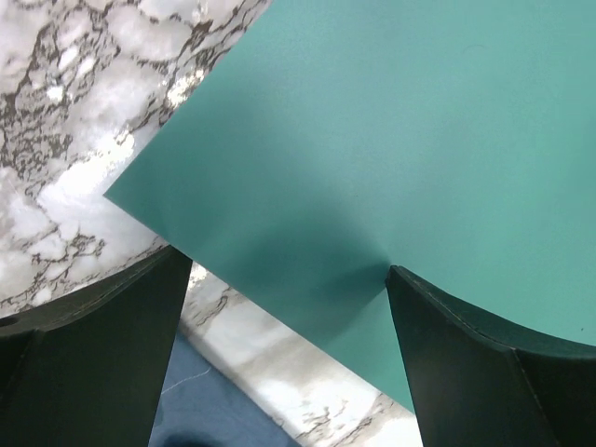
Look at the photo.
depth from camera for the surface at (189, 196)
[metres] A rough figure will do.

about 0.13 m

Please estimate how far the surface at (498, 185) lies from the surface at (47, 247). [metres] A rough figure will do.

about 0.19 m

In this picture, how far from the camera is the surface at (375, 39) in metres? A rough figure will do.

about 0.13 m

Could you tell me how far apart the surface at (250, 31) and the surface at (455, 383) really are in metres? A rough figure will do.

about 0.12 m

Now find how far the surface at (189, 196) is from the surface at (407, 225). [metres] A rough figure will do.

about 0.09 m

How far back from the surface at (455, 383) is the surface at (47, 247) along the optical axis in metres? A rough figure will do.

about 0.06 m

What's the range from the camera to the surface at (407, 225) in metres? A rough figure will do.

about 0.16 m

What's the distance from my viewpoint to the surface at (498, 185) in metres? A rough figure will do.

about 0.16 m

